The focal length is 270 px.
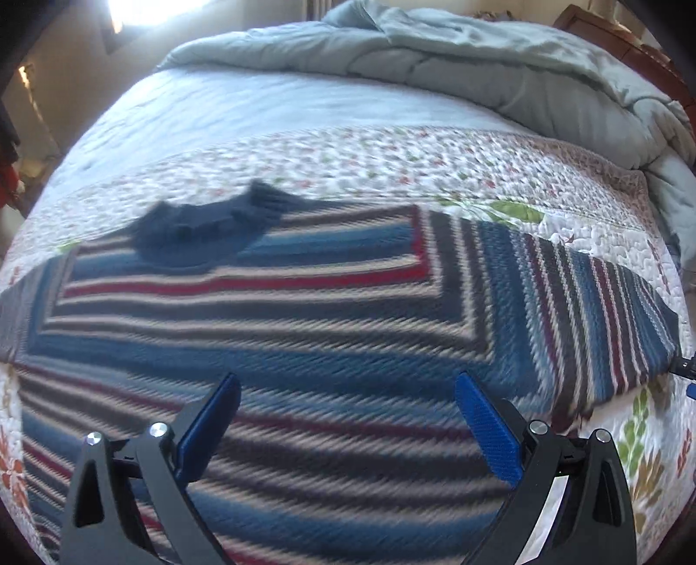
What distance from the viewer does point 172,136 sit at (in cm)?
36.9

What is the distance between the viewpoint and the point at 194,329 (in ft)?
0.555

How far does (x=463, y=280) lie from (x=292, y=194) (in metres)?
0.167

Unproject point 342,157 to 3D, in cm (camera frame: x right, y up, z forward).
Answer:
(-0.6, 16.0, 28.0)

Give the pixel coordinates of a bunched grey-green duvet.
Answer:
(478, 64)

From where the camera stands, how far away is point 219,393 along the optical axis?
0.296ft

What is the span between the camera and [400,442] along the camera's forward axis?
13.2 centimetres

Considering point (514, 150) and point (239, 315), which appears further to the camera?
point (514, 150)

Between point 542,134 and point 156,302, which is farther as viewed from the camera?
point 542,134

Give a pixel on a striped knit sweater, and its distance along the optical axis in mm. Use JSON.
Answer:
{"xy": [304, 313], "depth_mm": 175}

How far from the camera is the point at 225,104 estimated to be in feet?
1.355

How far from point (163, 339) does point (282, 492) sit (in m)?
0.136

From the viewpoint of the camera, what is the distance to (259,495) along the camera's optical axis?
0.381ft

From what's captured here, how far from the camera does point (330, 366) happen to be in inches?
6.15

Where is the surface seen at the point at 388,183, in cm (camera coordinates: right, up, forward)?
(4.2, 11.5, 25.4)

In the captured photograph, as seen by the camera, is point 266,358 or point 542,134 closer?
point 266,358

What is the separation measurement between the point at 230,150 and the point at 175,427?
359 mm

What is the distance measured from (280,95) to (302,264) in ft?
1.444

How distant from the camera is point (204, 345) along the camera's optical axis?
0.536ft
